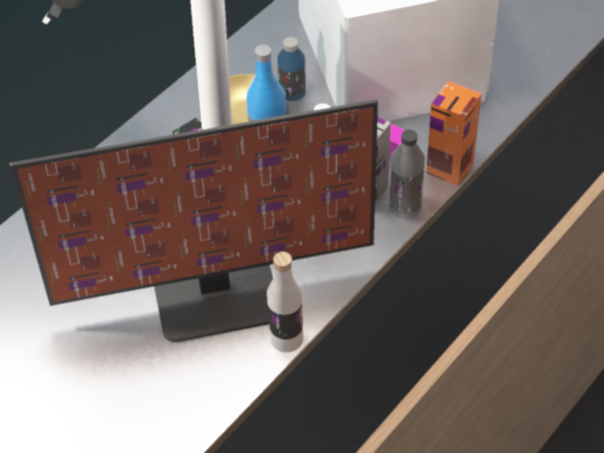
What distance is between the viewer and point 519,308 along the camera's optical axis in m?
2.243

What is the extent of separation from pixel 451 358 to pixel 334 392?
0.999 meters

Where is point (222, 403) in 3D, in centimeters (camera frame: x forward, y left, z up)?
(230.6, 13.9, -30.8)

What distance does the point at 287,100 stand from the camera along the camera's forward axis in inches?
109.62

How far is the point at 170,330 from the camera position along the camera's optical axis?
2.397m

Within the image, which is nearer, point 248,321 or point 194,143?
point 194,143

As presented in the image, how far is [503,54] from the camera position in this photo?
9.387 feet

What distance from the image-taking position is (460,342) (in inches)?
82.85

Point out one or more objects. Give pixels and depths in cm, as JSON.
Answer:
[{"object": "monitor", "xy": [203, 213], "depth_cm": 226.4}]

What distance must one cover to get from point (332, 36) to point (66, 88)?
1.298 m

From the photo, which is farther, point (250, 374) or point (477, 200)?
point (477, 200)

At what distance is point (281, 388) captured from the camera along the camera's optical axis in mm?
3066

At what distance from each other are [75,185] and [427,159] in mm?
776

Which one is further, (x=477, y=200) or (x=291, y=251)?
(x=477, y=200)

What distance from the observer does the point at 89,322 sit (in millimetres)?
2425

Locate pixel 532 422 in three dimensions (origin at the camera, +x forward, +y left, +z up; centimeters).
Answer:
(275.3, -48.0, -40.7)

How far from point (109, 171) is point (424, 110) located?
842 mm

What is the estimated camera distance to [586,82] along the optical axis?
3.693 metres
